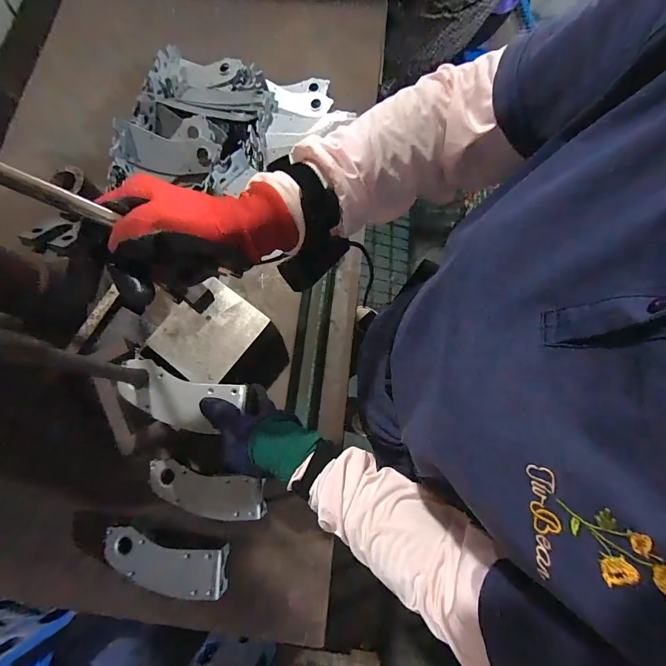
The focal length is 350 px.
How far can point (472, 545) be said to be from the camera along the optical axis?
0.29m

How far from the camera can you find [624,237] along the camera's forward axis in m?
0.17

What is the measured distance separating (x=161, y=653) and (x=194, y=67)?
128.2 centimetres

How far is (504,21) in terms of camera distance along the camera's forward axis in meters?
0.92

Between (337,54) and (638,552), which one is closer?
(638,552)

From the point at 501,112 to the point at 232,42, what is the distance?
92.1 cm

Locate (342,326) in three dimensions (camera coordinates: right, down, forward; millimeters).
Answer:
(17, -11, 608)

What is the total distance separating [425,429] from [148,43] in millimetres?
1101

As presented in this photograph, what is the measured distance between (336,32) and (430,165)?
864 millimetres

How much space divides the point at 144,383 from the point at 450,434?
0.38 metres

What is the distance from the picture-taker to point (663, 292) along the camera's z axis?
5.90 inches

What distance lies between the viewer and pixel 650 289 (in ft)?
0.51

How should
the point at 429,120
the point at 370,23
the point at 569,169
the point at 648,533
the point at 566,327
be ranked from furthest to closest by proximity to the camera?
the point at 370,23, the point at 429,120, the point at 569,169, the point at 566,327, the point at 648,533

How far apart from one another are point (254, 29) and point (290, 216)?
2.961ft

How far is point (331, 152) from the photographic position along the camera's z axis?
0.27 metres

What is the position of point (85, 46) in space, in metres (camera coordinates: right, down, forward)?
(-0.599, -0.694, 0.838)

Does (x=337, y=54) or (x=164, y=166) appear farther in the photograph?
(x=337, y=54)

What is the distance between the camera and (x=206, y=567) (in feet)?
1.58

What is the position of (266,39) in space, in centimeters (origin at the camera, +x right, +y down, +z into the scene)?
(-16.8, -74.1, 87.2)

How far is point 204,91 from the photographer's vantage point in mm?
676

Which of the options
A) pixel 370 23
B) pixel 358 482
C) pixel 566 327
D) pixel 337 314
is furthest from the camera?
pixel 370 23

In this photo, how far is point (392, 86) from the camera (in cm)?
104.0

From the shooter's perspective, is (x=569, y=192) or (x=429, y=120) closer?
(x=569, y=192)
